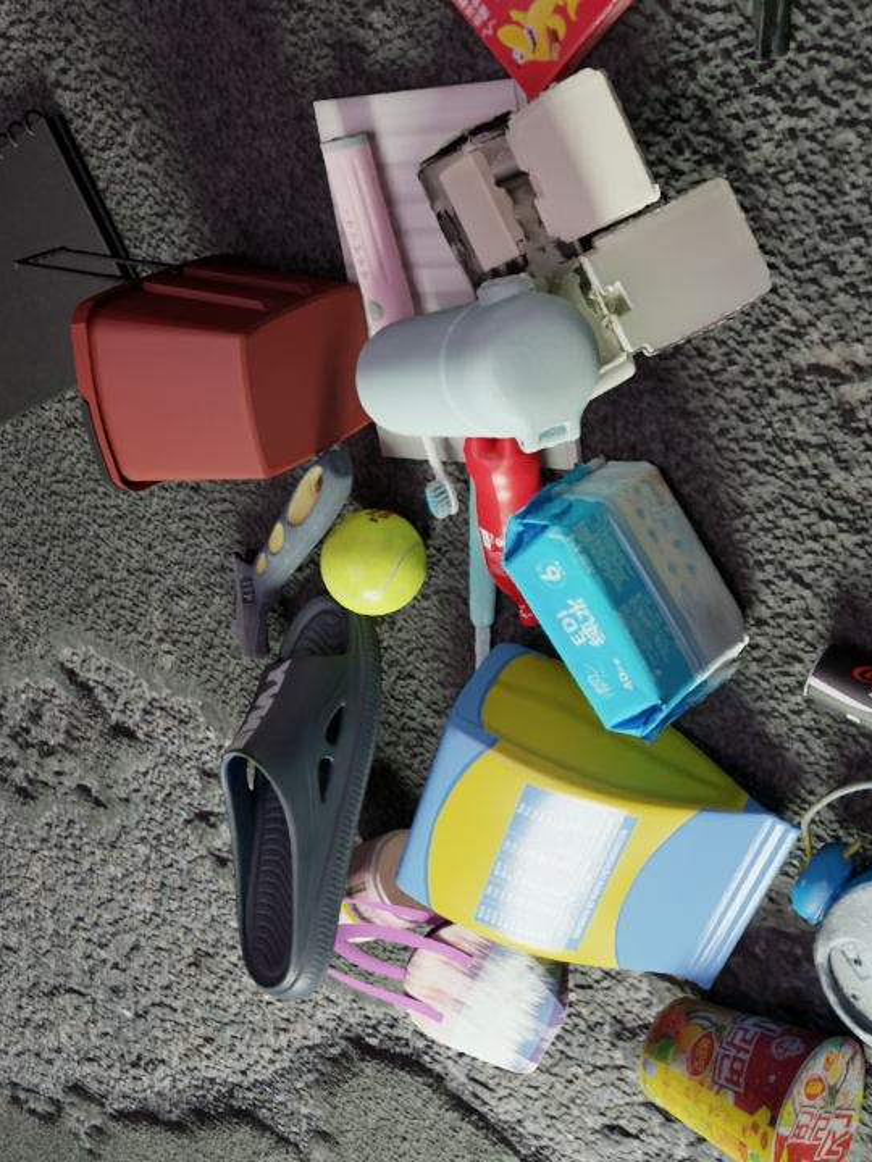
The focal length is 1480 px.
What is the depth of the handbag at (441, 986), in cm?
98.5
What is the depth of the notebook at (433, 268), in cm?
82.8
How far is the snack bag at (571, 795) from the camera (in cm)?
88.5
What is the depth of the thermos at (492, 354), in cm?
73.3
